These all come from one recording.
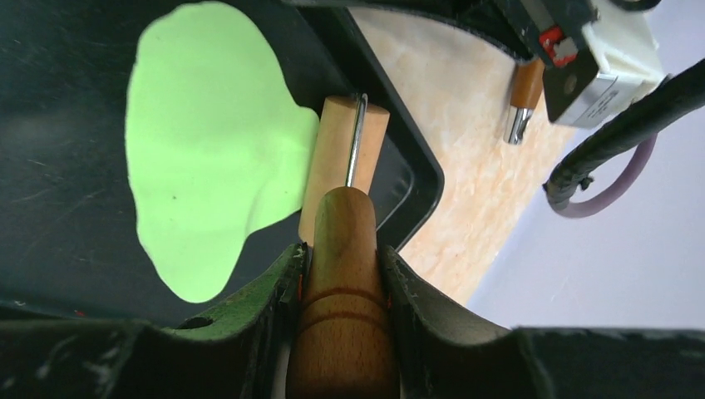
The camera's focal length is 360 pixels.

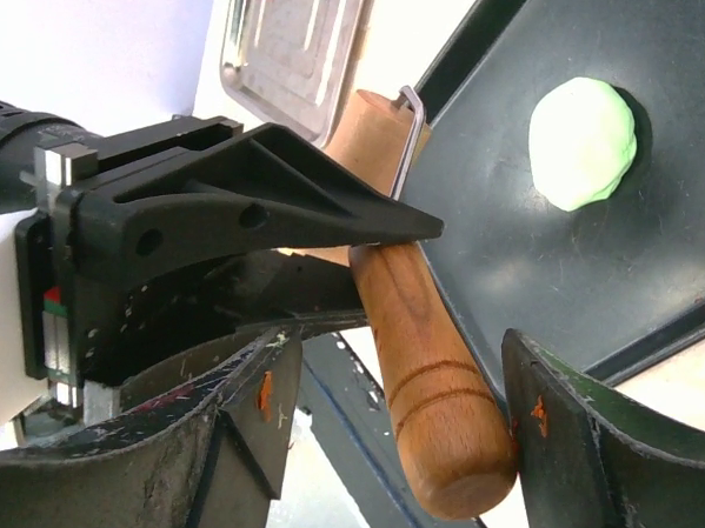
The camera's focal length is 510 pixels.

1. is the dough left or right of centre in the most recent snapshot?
right
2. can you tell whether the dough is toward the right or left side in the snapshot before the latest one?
left
